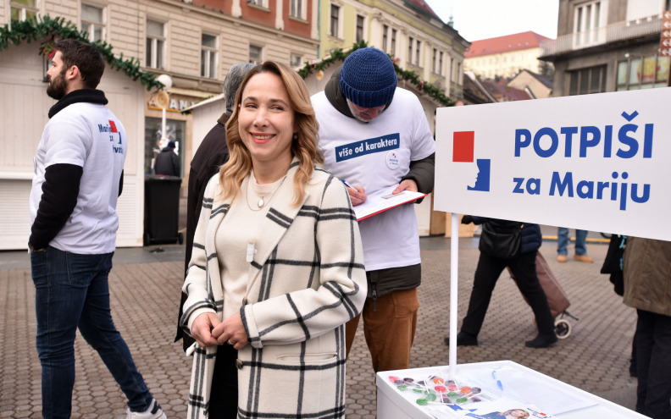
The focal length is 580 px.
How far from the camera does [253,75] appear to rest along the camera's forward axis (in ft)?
6.11

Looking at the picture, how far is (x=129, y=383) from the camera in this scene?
3.26 m

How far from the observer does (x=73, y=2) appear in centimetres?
1973

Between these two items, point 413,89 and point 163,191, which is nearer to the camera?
point 163,191

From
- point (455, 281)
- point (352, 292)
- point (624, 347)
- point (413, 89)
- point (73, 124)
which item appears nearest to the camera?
point (352, 292)

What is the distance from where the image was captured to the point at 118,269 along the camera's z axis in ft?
26.8

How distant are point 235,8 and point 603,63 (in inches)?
904

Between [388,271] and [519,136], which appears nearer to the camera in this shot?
[519,136]

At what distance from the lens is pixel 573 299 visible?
296 inches

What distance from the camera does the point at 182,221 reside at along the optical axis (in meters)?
15.2

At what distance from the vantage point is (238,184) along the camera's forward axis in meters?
1.93

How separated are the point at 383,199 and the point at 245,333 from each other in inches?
41.0

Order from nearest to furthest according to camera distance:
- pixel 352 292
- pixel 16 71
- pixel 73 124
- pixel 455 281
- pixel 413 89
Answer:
pixel 352 292
pixel 455 281
pixel 73 124
pixel 16 71
pixel 413 89

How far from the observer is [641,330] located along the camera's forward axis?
350 cm

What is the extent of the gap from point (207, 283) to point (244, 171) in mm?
394

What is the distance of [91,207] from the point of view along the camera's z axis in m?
2.95

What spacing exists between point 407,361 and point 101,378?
2.53 metres

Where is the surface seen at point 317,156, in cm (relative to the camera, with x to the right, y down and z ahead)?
(-6, -18, 199)

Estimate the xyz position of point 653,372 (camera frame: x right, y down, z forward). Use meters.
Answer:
(1.83, 0.93, 3.34)

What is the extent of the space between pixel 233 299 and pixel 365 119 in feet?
3.64

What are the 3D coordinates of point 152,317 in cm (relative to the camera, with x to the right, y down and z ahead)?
(-184, 109, 586)

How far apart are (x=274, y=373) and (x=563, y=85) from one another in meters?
40.0
